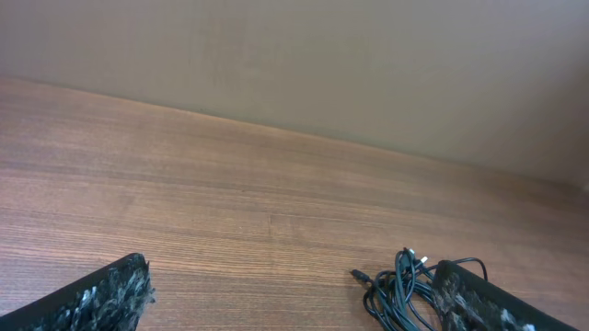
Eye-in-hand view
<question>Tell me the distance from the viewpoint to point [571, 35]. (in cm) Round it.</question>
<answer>62 centimeters</answer>
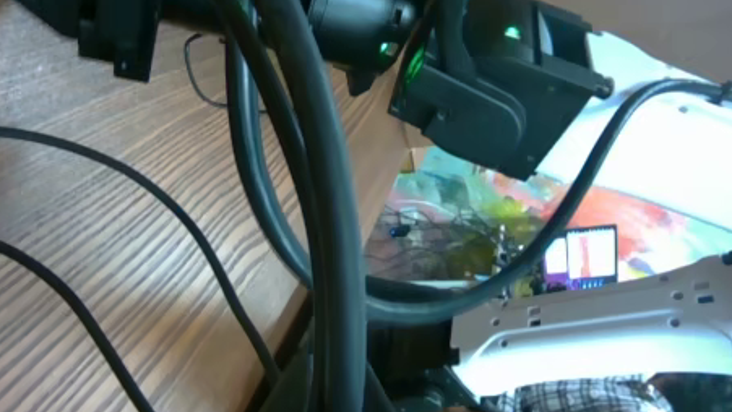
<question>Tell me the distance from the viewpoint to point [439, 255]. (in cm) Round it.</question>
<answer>254 centimeters</answer>
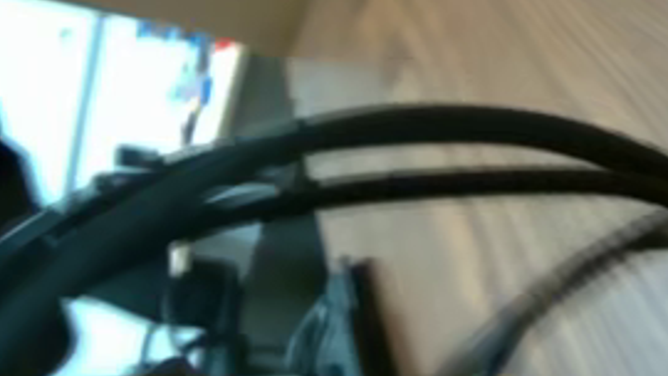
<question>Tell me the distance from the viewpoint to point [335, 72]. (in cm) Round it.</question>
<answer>67 centimeters</answer>
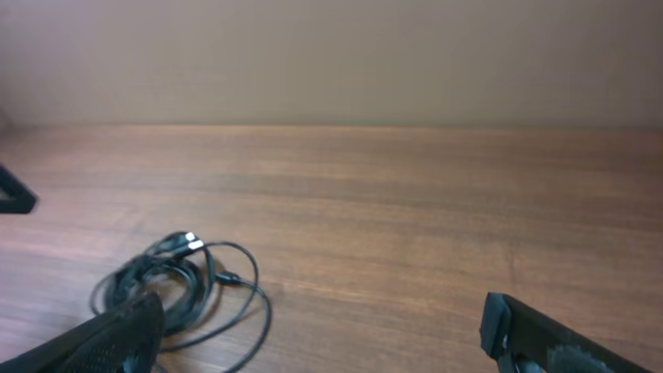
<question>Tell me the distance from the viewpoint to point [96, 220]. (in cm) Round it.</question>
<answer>46 centimeters</answer>
